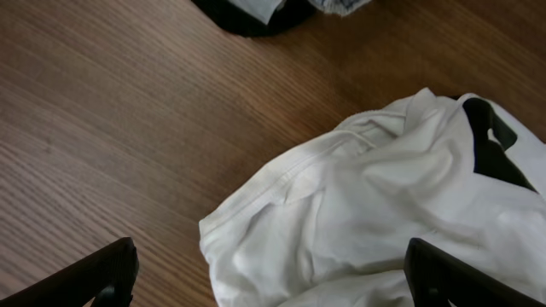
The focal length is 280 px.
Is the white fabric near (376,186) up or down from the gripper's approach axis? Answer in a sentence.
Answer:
You'd move down.
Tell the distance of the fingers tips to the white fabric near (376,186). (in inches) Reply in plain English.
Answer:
Distance from the fingertips to the white fabric near (376,186): 4.7 in.
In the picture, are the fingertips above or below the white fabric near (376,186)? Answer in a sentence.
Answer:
In the picture, the fingertips are below the white fabric near (376,186).
